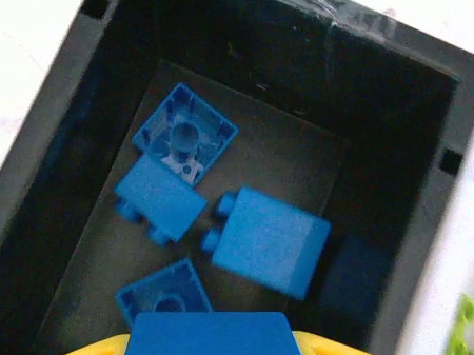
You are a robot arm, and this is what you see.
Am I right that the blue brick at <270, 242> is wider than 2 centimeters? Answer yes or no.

Yes

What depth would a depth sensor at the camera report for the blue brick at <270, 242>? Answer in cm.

Around 16.0 centimeters

